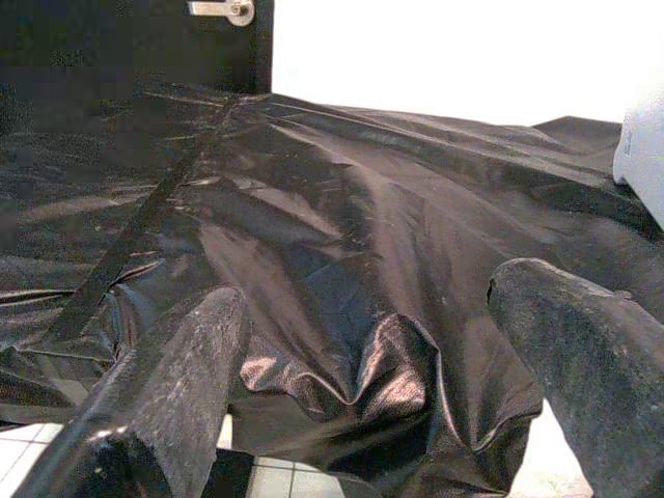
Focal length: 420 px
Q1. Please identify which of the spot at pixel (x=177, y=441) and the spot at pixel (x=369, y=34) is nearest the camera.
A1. The spot at pixel (x=177, y=441)

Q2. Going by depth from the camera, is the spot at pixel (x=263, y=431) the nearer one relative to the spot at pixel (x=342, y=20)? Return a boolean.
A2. True

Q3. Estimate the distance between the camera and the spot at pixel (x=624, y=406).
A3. 2.5 in

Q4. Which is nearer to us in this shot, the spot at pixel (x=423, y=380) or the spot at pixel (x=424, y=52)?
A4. The spot at pixel (x=423, y=380)

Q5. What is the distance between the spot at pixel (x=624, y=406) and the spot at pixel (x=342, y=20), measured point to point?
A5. 32.3 in

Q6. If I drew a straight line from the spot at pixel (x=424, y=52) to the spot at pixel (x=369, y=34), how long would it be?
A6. 4.1 in

